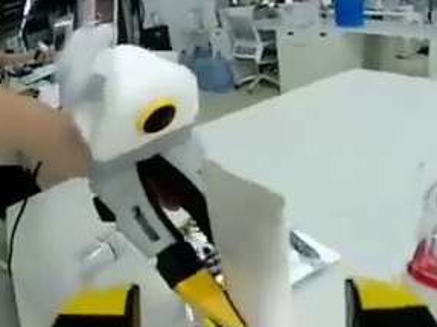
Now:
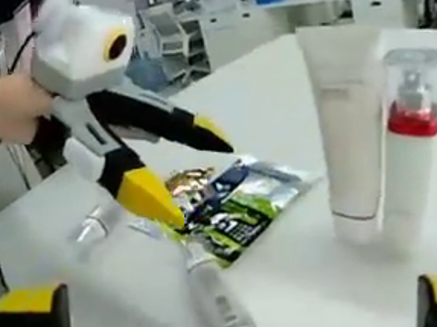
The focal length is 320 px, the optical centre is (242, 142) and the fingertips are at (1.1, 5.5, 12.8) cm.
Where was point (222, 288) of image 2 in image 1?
out of view
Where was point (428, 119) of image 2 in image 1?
out of view
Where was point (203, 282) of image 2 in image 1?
out of view
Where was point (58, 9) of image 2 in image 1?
[90, 55]
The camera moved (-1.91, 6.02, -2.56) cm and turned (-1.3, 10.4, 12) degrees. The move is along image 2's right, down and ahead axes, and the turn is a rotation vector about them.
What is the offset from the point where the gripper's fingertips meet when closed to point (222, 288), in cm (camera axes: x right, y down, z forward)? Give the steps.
Match in image 1: out of view, so can't triangulate
Depth by eye ≈ 22.6 cm
Right of the camera ≈ -1.5 cm
Down from the camera ≈ 11.2 cm
Offset = (right, down, depth) − fingertips = (-1.5, 11.2, 22.6) − (1.1, 5.5, 12.8) = (-2.6, 5.7, 9.8) cm
If I closed now, would that point be between the fingertips? no
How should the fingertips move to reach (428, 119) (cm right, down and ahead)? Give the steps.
Match in image 1: out of view, so can't triangulate
Depth by eye ≈ 17.9 cm
Right of the camera ≈ 11.9 cm
Down from the camera ≈ -1.5 cm
Offset = (right, down, depth) − fingertips = (11.9, -1.5, 17.9) − (1.1, 5.5, 12.8) = (10.8, -7.0, 5.1) cm
If I closed now, would that point be between the fingertips? no
